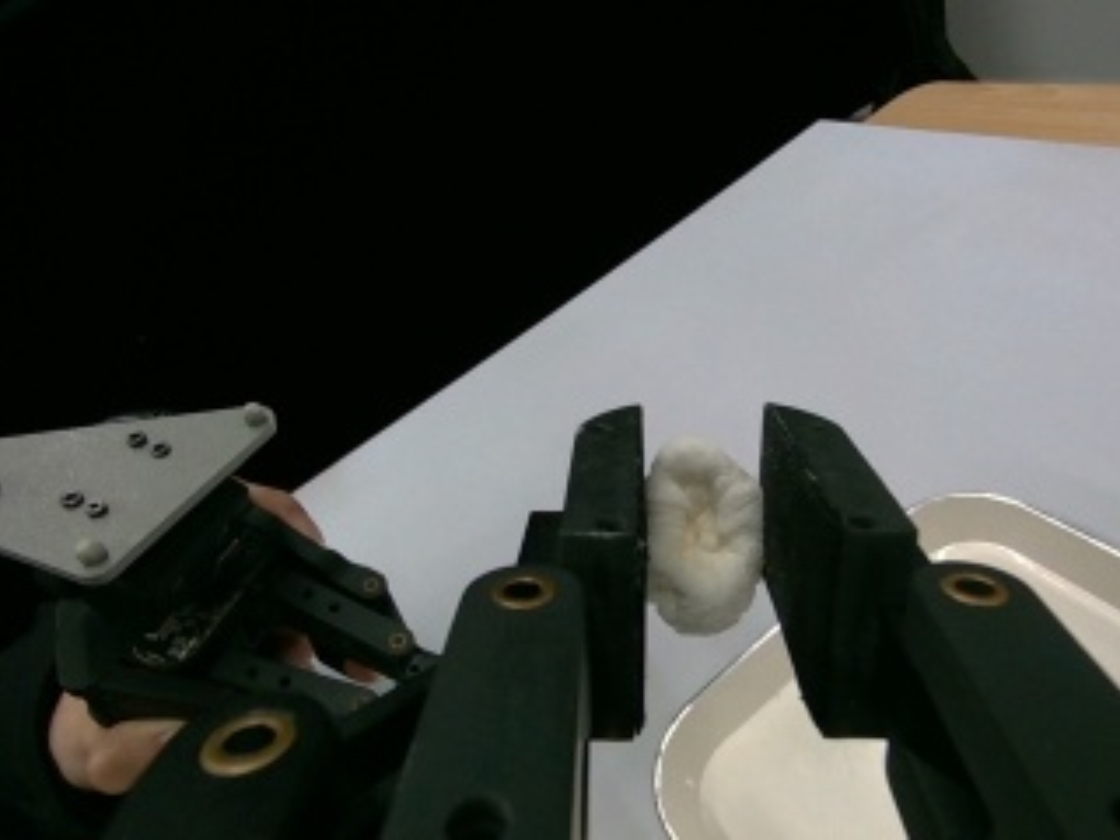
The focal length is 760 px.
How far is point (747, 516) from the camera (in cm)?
9.2
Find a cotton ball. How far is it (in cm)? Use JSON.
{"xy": [705, 498], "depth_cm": 9.3}
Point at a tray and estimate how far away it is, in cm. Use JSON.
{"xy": [757, 778], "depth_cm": 23.3}
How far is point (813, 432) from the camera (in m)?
0.094
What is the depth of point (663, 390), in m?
0.415
